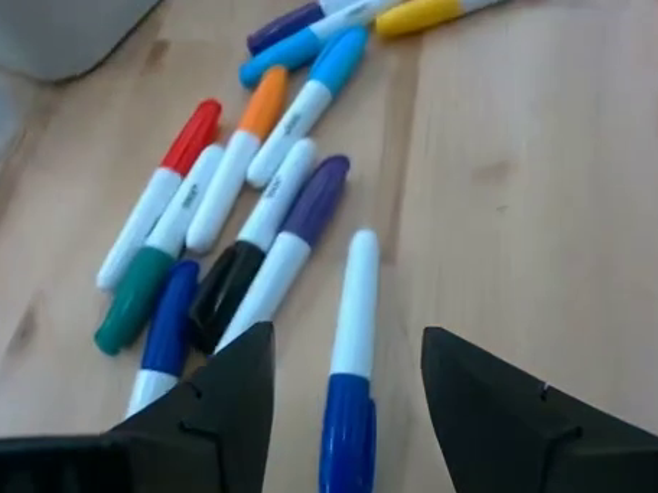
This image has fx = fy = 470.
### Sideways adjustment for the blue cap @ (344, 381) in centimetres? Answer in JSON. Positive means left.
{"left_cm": 0.1}

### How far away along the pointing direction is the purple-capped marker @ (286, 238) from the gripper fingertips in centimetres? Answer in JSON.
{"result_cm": 5.4}

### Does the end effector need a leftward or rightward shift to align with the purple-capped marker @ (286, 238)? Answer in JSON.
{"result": "left"}

